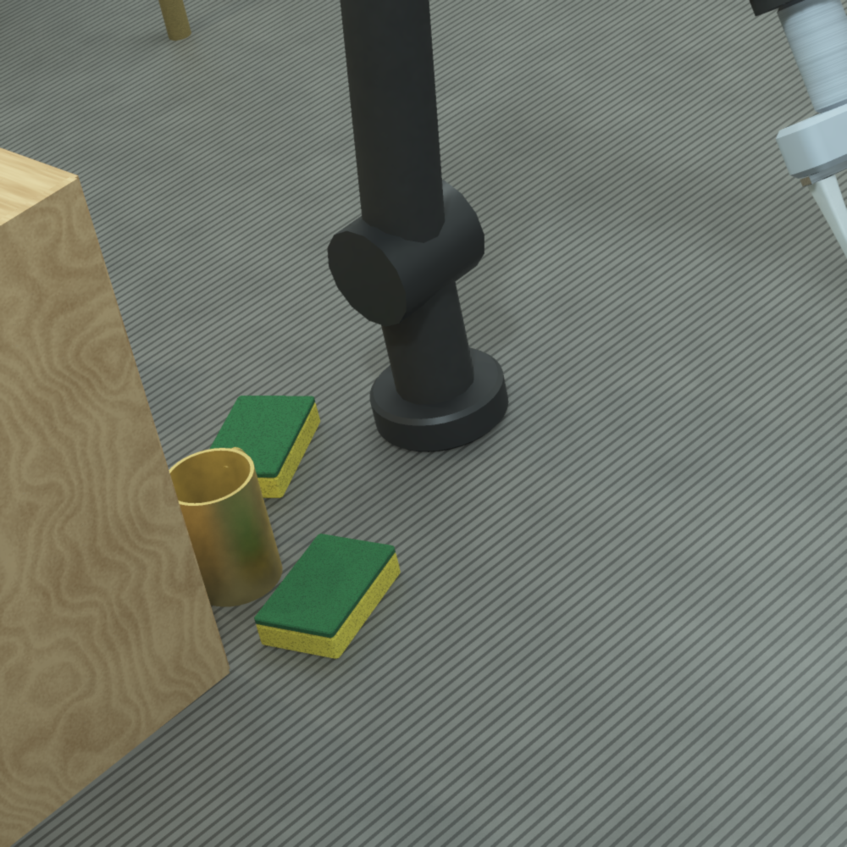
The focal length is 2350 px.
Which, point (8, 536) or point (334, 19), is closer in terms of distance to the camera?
point (8, 536)

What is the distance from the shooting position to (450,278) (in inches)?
76.49

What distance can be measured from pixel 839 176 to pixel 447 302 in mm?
499

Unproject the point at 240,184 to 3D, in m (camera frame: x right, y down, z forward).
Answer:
(-0.193, -0.251, 2.468)

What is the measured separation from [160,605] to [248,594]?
0.15 m

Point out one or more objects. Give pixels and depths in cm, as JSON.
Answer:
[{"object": "sponge", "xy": [328, 595], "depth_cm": 182.7}]

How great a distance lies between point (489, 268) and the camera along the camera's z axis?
7.332 feet

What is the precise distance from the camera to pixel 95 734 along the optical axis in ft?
5.68

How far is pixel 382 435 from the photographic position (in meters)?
2.03

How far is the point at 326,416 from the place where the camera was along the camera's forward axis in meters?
2.08

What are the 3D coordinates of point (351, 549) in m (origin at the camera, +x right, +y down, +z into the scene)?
(-0.058, 0.100, 1.870)

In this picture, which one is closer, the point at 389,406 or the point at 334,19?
the point at 389,406

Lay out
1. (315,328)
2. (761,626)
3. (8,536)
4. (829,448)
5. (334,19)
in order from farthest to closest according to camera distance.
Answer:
(334,19) → (315,328) → (829,448) → (761,626) → (8,536)

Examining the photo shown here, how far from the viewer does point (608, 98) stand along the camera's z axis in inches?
97.25

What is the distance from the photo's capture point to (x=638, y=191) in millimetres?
2301

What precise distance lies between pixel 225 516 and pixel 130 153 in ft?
2.76

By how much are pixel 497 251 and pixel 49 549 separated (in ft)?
2.43

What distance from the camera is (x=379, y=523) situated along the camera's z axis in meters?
1.94
